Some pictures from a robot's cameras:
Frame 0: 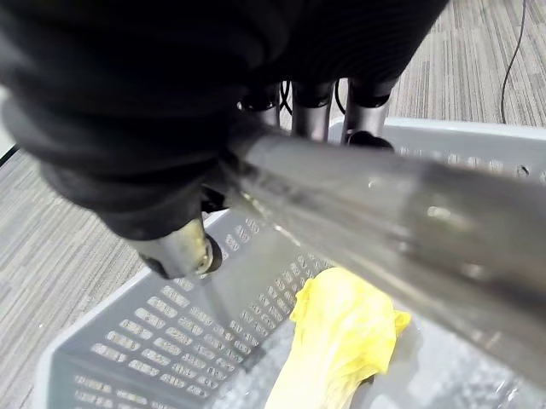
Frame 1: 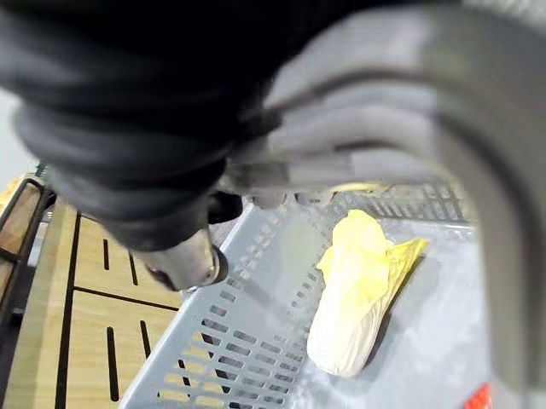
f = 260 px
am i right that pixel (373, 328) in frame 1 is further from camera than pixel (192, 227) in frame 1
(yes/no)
Yes.
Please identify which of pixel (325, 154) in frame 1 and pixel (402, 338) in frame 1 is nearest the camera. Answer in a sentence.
Looking at pixel (325, 154) in frame 1 and pixel (402, 338) in frame 1, what sits nearer the lens is pixel (325, 154) in frame 1.
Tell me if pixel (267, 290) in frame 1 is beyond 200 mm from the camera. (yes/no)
Yes.
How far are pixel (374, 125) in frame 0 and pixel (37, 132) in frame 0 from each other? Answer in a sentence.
The distance separating pixel (374, 125) in frame 0 and pixel (37, 132) in frame 0 is roughly 121 mm.
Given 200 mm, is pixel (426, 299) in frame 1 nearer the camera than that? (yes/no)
No.
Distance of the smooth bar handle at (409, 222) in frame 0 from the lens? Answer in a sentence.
Relative to the camera, the smooth bar handle at (409, 222) in frame 0 sits at a depth of 50 mm.
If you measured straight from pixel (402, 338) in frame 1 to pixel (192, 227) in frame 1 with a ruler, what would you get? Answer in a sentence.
The real-world distance between pixel (402, 338) in frame 1 and pixel (192, 227) in frame 1 is approximately 268 mm.
